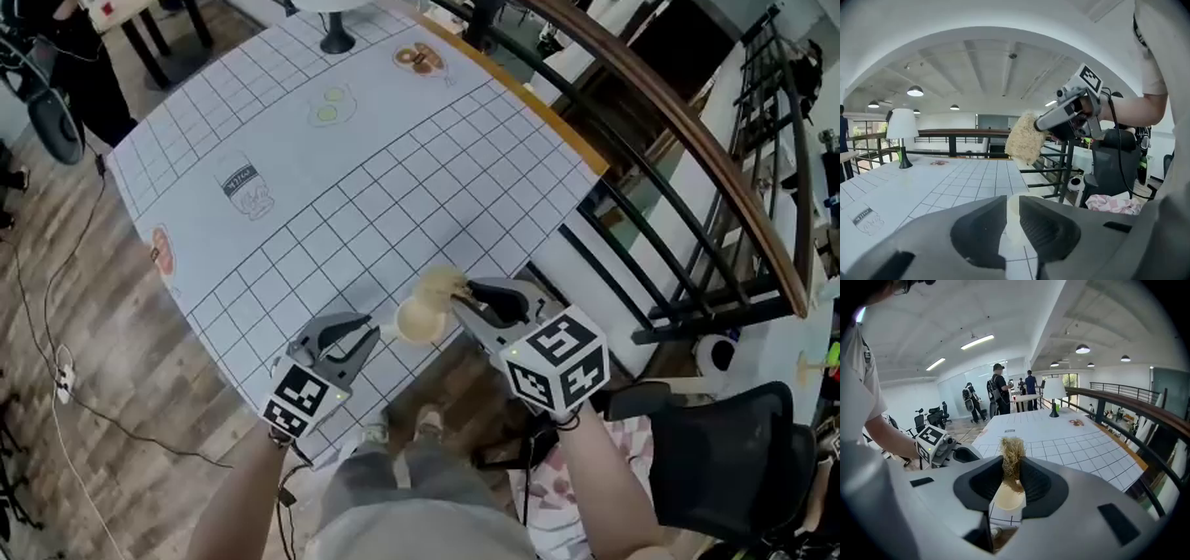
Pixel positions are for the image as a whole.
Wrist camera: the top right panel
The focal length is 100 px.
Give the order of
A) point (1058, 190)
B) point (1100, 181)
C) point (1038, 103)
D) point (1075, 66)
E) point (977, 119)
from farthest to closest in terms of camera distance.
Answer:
1. point (1038, 103)
2. point (977, 119)
3. point (1075, 66)
4. point (1058, 190)
5. point (1100, 181)

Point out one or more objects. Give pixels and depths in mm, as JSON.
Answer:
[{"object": "scrubber", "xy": [1025, 137], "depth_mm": 172}]

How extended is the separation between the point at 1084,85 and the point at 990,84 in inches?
229.06

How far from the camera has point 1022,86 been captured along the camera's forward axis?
16.442ft

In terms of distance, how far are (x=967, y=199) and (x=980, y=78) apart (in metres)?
5.435

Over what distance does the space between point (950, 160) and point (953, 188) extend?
40.7 centimetres

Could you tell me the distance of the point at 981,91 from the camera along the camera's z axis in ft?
17.987

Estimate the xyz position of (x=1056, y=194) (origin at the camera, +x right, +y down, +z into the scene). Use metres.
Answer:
(0.599, 0.774, 1.212)

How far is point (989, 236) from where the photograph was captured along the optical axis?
58mm

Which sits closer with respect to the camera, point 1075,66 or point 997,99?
point 1075,66

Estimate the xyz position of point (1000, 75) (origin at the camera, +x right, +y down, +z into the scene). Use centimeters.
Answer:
(-67.1, -302.9, 410.2)

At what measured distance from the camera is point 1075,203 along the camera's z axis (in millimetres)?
1111

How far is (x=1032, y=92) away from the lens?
5227 millimetres

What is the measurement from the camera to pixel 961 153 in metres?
0.864

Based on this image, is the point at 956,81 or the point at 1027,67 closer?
the point at 1027,67

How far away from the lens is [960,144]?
18.376 ft

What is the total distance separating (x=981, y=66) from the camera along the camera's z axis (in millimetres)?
3393

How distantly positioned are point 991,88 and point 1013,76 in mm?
1767
